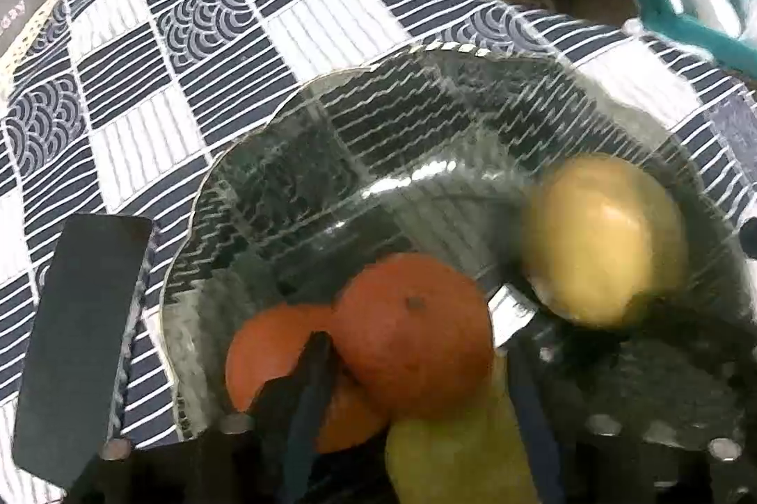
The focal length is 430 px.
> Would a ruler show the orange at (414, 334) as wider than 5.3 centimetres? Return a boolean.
false
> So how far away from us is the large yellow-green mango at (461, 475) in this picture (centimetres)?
I'd say 12.1 centimetres.
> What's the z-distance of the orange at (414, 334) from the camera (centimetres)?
The orange at (414, 334) sits about 9.7 centimetres away.
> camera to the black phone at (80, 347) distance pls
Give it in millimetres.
The black phone at (80, 347) sits about 167 millimetres away.
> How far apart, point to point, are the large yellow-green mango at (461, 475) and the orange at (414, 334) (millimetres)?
~62 millimetres
